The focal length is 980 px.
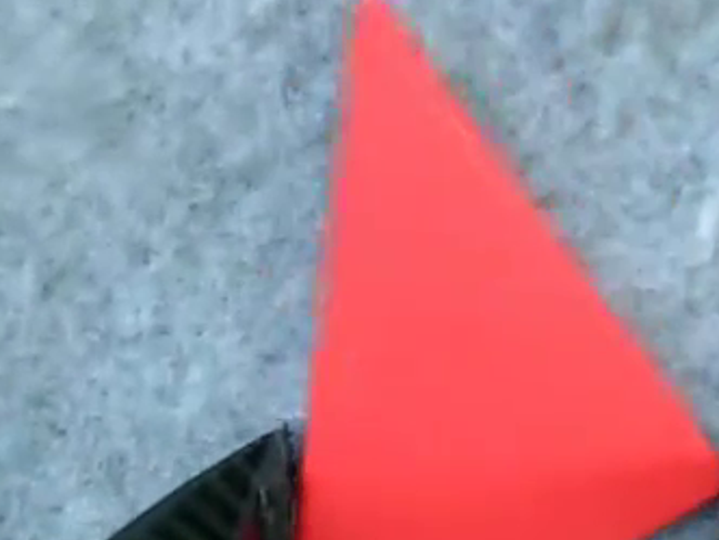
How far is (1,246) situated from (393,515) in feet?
0.180

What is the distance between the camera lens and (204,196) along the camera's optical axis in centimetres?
10.8

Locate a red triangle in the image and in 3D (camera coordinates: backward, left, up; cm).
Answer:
[466, 404], at (-10.9, -1.2, -1.5)

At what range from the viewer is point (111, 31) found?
0.336 ft

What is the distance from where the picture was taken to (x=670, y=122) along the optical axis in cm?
10.2

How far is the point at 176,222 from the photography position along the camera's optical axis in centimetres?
10.9

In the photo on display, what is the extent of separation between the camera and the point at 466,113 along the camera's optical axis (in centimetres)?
10.2

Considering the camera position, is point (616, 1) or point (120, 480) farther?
point (120, 480)

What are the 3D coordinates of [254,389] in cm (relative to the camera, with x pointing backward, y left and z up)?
(-11.5, 1.2, -1.4)

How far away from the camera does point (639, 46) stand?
10.0 centimetres

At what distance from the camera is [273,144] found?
10.5cm

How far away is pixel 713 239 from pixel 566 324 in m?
0.018

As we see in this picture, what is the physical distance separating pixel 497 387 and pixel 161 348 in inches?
1.54

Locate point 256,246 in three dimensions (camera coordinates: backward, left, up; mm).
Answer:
(-109, 11, 3)

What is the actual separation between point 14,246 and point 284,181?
32 mm

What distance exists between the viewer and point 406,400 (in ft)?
0.360
